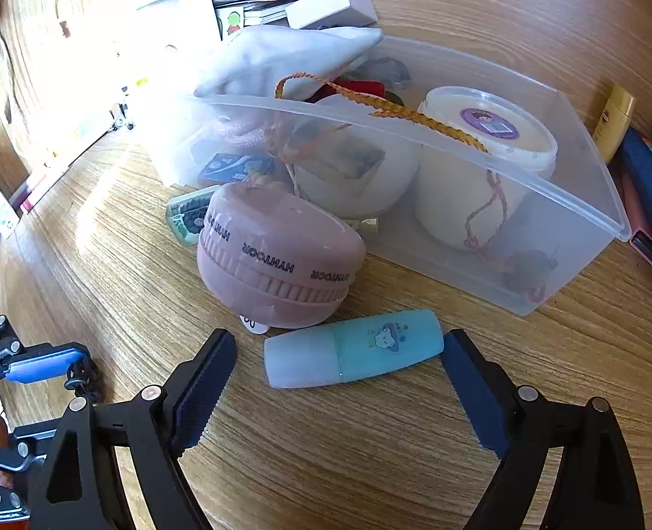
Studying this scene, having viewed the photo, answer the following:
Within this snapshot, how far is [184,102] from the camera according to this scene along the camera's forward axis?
0.367 ft

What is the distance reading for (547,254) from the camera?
86 mm

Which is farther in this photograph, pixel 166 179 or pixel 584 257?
pixel 166 179

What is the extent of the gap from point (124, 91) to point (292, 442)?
501 mm

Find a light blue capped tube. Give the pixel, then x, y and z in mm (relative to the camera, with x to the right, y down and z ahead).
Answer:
(355, 350), at (11, 32, 105)

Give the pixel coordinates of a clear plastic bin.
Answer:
(434, 135)

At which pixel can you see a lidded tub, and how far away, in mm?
(488, 126), 101 mm

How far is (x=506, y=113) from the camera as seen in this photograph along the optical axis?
0.358ft

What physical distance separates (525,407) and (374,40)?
0.18 meters

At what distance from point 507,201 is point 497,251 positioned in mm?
27

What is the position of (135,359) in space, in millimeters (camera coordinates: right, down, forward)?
(-97, 48, 118)

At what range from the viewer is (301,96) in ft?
0.44

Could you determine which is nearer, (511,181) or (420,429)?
(511,181)

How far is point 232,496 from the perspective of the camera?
0.08m

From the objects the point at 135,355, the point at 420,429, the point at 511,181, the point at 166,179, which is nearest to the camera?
the point at 511,181

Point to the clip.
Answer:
(82, 380)

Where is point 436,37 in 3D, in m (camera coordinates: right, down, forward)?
(0.119, -0.252, 0.228)

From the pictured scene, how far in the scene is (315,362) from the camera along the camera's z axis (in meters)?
0.10

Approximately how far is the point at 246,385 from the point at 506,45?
0.37 metres

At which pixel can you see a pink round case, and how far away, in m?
(280, 252), 0.082 m

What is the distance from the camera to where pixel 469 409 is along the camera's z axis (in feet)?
0.26

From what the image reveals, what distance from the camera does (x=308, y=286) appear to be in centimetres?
8.9
